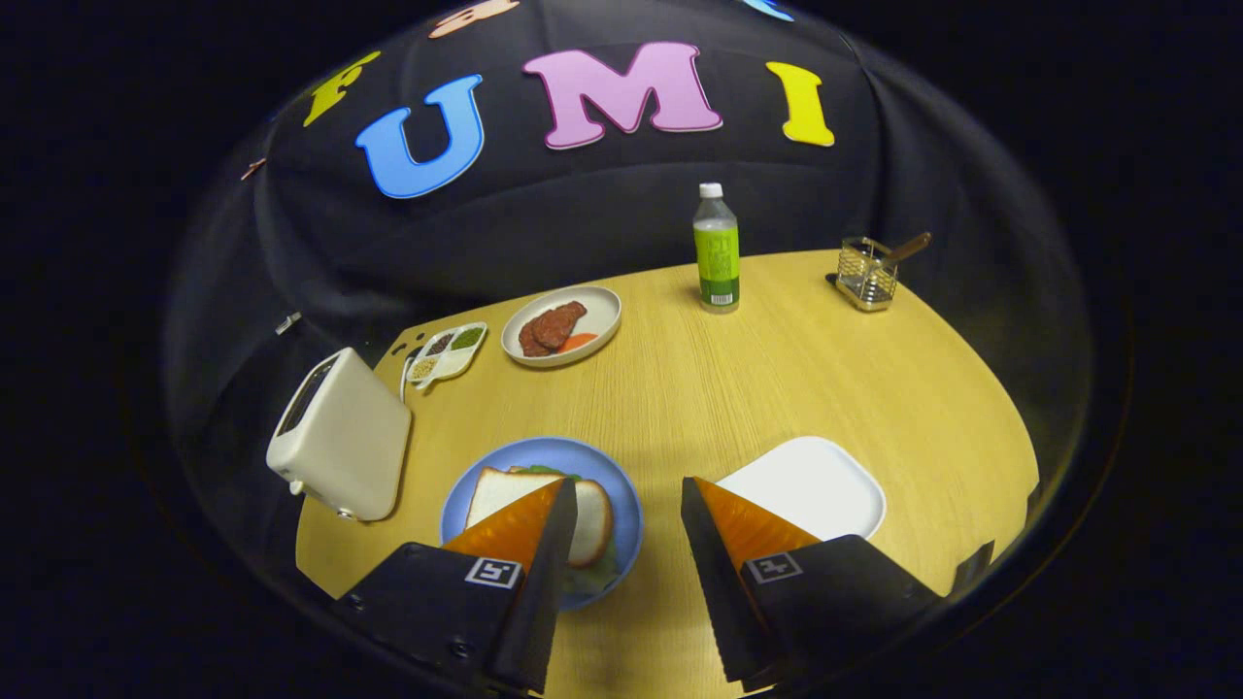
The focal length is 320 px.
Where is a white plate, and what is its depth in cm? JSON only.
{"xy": [602, 302], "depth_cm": 53.0}
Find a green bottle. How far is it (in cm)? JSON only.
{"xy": [714, 216], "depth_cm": 36.1}
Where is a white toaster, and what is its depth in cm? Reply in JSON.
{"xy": [364, 414], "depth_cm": 28.7}
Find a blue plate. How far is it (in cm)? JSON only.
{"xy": [554, 452], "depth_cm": 29.4}
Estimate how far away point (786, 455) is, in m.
0.250
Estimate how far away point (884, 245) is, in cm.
65.7
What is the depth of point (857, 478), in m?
0.203
